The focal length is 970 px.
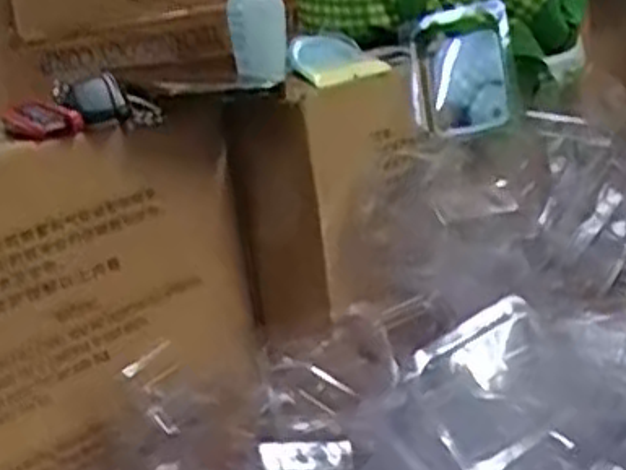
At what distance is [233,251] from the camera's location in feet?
2.194

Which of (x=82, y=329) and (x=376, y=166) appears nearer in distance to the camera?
(x=82, y=329)

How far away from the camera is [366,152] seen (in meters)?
0.668

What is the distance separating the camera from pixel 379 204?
2.205ft

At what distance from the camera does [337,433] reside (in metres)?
0.607

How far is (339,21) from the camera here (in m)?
0.738

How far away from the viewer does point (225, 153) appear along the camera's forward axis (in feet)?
2.122

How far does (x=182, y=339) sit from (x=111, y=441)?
84 millimetres

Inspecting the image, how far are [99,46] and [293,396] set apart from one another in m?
0.364

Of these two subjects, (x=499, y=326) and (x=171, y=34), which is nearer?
(x=499, y=326)

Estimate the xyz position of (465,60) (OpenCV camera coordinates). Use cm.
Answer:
(11.0, -12.5, 70.6)

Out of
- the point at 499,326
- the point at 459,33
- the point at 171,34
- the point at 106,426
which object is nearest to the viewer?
the point at 499,326

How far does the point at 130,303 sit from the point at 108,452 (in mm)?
98

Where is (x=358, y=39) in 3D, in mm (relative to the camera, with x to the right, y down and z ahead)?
(34, -147, 737)

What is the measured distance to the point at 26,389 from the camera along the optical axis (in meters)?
0.580

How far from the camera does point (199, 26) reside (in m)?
0.883

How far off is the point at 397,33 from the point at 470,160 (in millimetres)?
121

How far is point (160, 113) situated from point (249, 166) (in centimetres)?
7.6

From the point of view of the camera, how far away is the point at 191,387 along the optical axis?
63.1 cm

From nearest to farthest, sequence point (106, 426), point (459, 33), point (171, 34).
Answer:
point (106, 426)
point (459, 33)
point (171, 34)

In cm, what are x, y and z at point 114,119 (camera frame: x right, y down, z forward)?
(-12.0, -7.0, 58.9)

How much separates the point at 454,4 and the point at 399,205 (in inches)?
6.01

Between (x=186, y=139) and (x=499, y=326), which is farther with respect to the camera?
(x=186, y=139)
